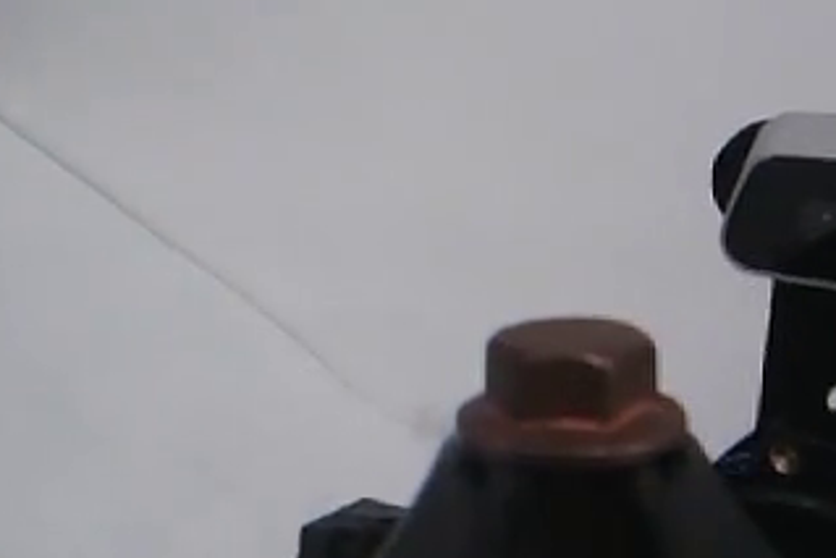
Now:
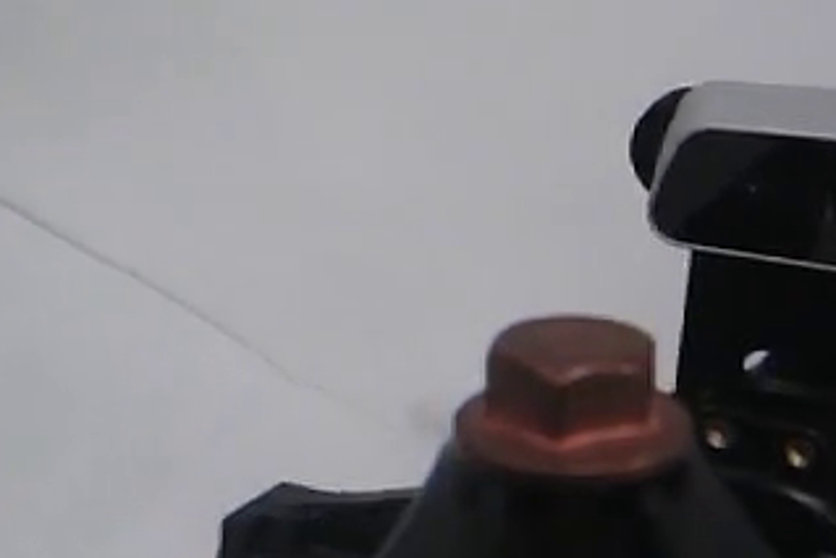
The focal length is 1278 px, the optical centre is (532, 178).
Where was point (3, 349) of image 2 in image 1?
[75, 324]
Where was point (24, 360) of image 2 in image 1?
[95, 338]
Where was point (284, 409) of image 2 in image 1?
[348, 427]
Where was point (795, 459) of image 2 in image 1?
moved
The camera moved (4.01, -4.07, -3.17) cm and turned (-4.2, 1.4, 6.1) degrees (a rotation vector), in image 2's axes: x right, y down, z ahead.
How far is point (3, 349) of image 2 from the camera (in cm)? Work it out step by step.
In image 1: (75, 324)
Lens distortion: small
Corrected for the turn = (75, 324) rotated by (4.2, -1.4, -6.1) degrees = (56, 280)
Parallax in y = 280 − 349 = -69 px
Pixels from centre = 280 − 178 = 102 px
Depth = (focal length × move down − pixels from centre × move ahead) / parallax = (1278 × (-4.07) − 102 × (-3.17)) / (-69) = (-5201.46 − (-323.34)) / (-69) = -4878.12 / (-69) = 70.7 cm
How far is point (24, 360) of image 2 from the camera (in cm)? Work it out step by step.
In image 1: (95, 338)
Lens distortion: small
Corrected for the turn = (95, 338) rotated by (4.2, -1.4, -6.1) degrees = (78, 292)
Parallax in y = 292 − 360 = -68 px
Pixels from centre = 292 − 178 = 114 px
Depth = (focal length × move down − pixels from centre × move ahead) / parallax = (1278 × (-4.07) − 114 × (-3.17)) / (-68) = (-5201.46 − (-361.38)) / (-68) = -4840.08 / (-68) = 71.2 cm
